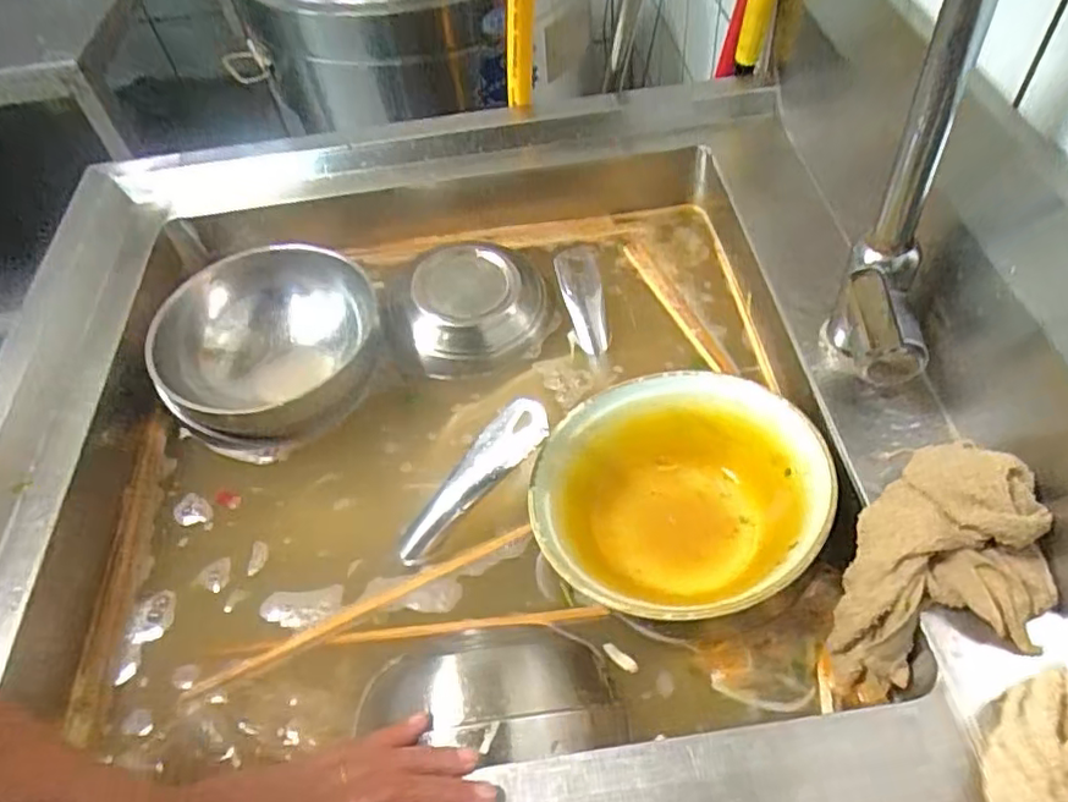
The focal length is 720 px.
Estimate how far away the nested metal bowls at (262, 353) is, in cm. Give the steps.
Opposite edges: (145, 353), (380, 353)
Actual size ≈ 19.2 cm
Size in the image = 380 - 145 = 235 px
Depth = focal length × actual size / size in the image = 720 × 19.2 / 235 = 58.8 cm
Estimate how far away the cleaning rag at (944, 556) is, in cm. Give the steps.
Opposite edges: (908, 460), (906, 688)
Actual size ≈ 13.1 cm
Size in the image = √((908 - 906)² + (688 - 460)²) = 228 px
Depth = focal length × actual size / size in the image = 720 × 13.1 / 228 = 41.4 cm
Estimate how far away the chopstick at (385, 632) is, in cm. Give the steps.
Opposite edges: (210, 652), (610, 612)
Actual size ≈ 26.4 cm
Size in the image = √((610 - 210)² + (652 - 612)²) = 402 px
Depth = focal length × actual size / size in the image = 720 × 26.4 / 402 = 47.3 cm
